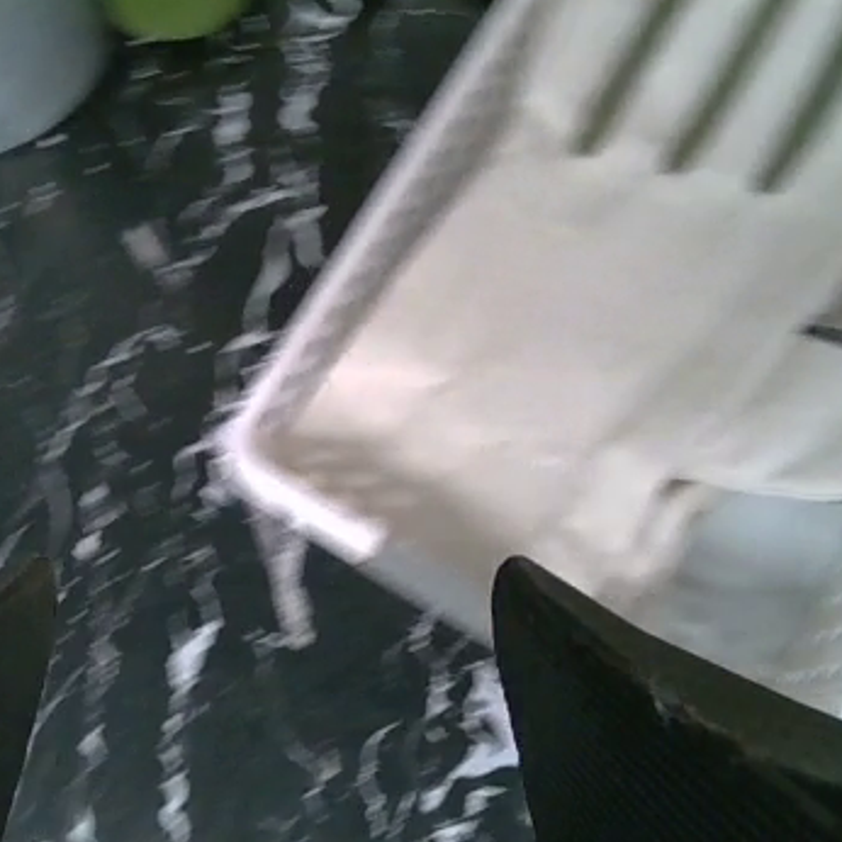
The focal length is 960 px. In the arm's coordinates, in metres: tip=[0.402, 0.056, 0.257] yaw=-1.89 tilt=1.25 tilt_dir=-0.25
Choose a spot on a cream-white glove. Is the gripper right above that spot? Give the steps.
Cream-white glove: at (680, 295)
Where the gripper would land: (412, 729)
Offset right in the image ≈ 0.103 m
Offset up in the image ≈ 0.133 m
Image right, in the arm's axes = (cos(yaw), sin(yaw)) = (cos(-1.89), sin(-1.89)) = (-0.314, -0.949)
Image up, in the arm's axes = (-sin(yaw), cos(yaw)) = (0.949, -0.314)
Move = offset right × image right + offset up × image up = 0.103 × (-0.314, -0.949) + 0.133 × (0.949, -0.314) = (0.094, -0.140) m
New position = tip + move = (0.402, 0.056) + (0.094, -0.140) = (0.496, -0.084) m
Length of the move = √(0.094² + (-0.140)²) = 0.169 m
Lined up (within 0.02 m)? 0.169 ≥ 0.02, so no
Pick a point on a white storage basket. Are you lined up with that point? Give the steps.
White storage basket: at (327, 495)
Where the gripper would land: (412, 729)
Offset right in the image ≈ -0.021 m
Offset up in the image ≈ 0.073 m
Image right, in the arm's axes = (cos(yaw), sin(yaw)) = (cos(-1.89), sin(-1.89)) = (-0.314, -0.949)
Image up, in the arm's axes = (-sin(yaw), cos(yaw)) = (0.949, -0.314)
Move = offset right × image right + offset up × image up = -0.021 × (-0.314, -0.949) + 0.073 × (0.949, -0.314) = (0.076, -0.003) m
New position = tip + move = (0.402, 0.056) + (0.076, -0.003) = (0.478, 0.053) m
Length of the move = √(0.076² + (-0.003)²) = 0.076 m
Lined up (within 0.02 m)? 0.076 ≥ 0.02, so no
